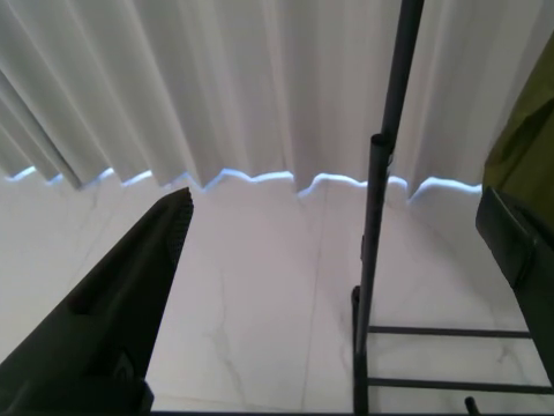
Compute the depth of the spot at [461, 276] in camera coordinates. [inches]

44.2 in

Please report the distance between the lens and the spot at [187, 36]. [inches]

43.4 in

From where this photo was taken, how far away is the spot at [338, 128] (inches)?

50.7 in

